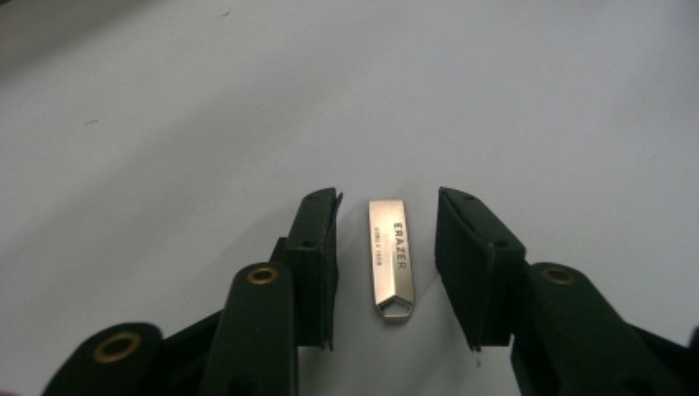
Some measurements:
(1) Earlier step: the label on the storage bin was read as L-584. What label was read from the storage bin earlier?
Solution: L-584
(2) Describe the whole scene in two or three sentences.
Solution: Two dark gripper fingers reach in from the bottom of the view over a plain, pale surface. A small, shiny metal stick with printed lettering lies between them. The rest of the surface is mostly bare, apart from a couple of tiny dark hair-like specks.
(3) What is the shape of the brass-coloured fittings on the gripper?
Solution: Round, like rings
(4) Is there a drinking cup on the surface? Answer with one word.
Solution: No
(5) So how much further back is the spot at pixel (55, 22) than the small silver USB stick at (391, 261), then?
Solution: 5.0 cm
